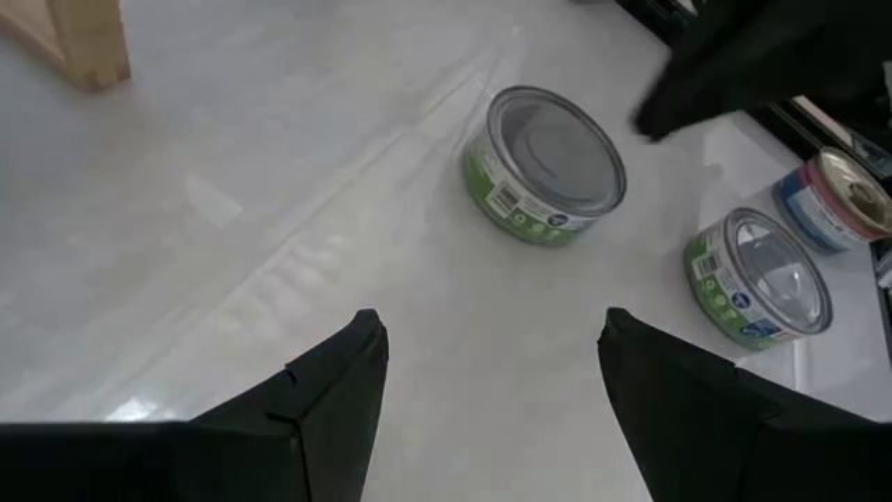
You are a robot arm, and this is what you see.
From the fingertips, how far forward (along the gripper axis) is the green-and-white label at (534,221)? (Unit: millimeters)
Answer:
118 mm.
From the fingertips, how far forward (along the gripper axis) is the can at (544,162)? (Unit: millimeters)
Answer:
131 mm.
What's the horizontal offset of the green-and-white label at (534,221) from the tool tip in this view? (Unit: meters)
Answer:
0.031 m to the right, more or less.
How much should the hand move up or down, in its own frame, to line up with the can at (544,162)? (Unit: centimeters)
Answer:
The gripper should go 2.2 cm up.
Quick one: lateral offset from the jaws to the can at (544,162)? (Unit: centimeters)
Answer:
Just about 3.6 cm to the right.
